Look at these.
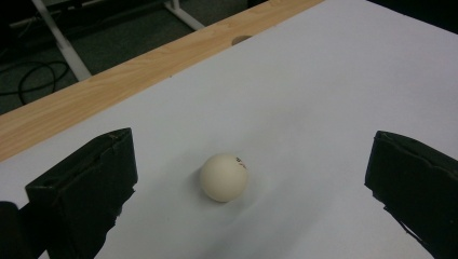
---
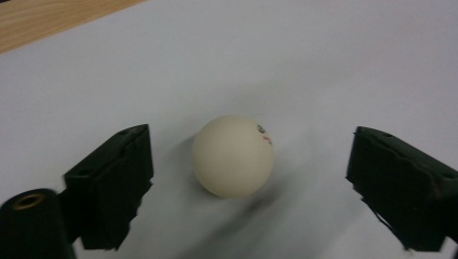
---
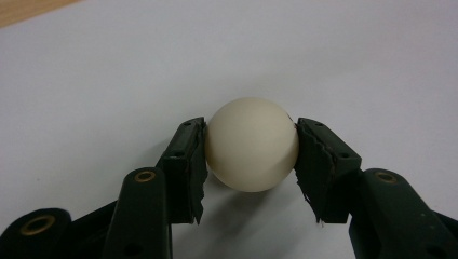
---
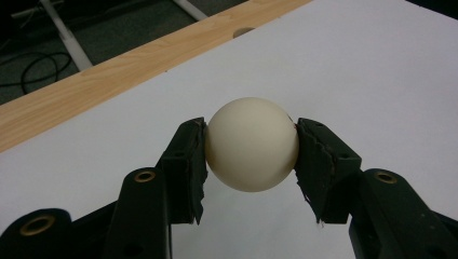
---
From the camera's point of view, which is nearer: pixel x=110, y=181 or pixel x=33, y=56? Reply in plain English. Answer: Pixel x=110, y=181 is the nearer one.
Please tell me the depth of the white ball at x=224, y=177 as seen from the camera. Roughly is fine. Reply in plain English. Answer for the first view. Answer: Close to 18 cm.
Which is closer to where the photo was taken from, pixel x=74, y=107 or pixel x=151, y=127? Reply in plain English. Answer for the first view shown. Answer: Pixel x=151, y=127 is nearer.
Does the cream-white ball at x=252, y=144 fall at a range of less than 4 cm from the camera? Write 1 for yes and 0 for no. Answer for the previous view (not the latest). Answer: 0
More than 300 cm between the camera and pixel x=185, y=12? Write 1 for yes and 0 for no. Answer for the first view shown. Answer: 0
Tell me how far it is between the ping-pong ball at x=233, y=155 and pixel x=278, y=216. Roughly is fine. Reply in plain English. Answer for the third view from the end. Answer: Straight line: 5 cm.
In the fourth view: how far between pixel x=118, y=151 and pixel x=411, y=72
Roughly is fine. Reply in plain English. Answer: The distance is about 35 cm.
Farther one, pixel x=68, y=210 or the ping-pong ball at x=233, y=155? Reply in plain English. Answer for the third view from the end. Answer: I think the ping-pong ball at x=233, y=155.
